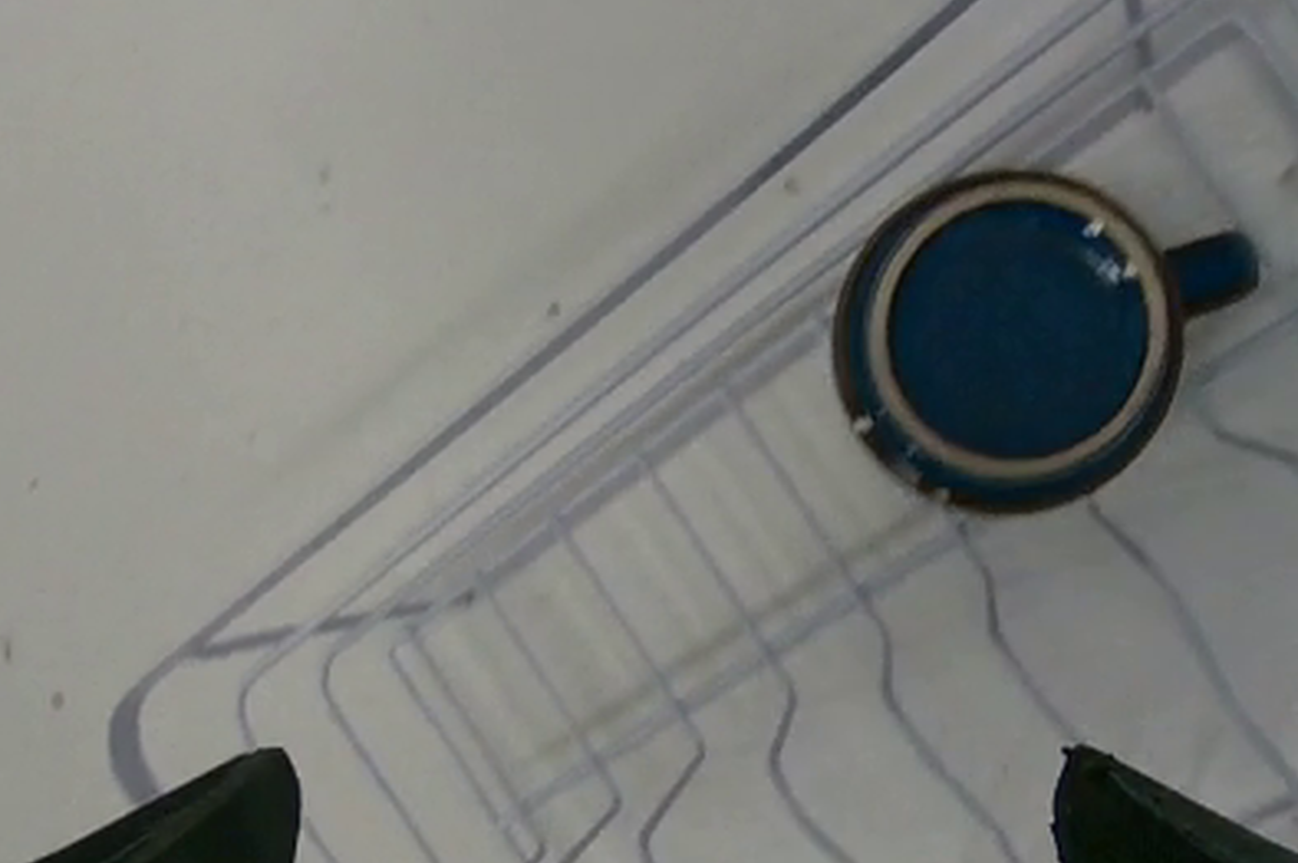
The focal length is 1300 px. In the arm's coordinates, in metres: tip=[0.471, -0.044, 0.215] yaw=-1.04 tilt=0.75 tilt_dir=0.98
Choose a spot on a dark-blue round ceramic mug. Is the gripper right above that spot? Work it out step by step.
Dark-blue round ceramic mug: pixel (1016, 317)
Spot straight below the gripper: (974, 498)
Offset right in the image ≈ 0.022 m
Offset up in the image ≈ 0.047 m
Image right, in the arm's axes = (cos(yaw), sin(yaw)) = (cos(-1.04), sin(-1.04)) = (0.506, -0.862)
Image up, in the arm's axes = (-sin(yaw), cos(yaw)) = (0.862, 0.506)
Move = offset right × image right + offset up × image up = 0.022 × (0.506, -0.862) + 0.047 × (0.862, 0.506) = (0.052, 0.005) m
Goal = tip + move = (0.471, -0.044) + (0.052, 0.005) = (0.523, -0.039) m
Length of the move = √(0.052² + 0.005²) = 0.052 m
Lined up (within 0.02 m)? 0.052 ≥ 0.02, so no
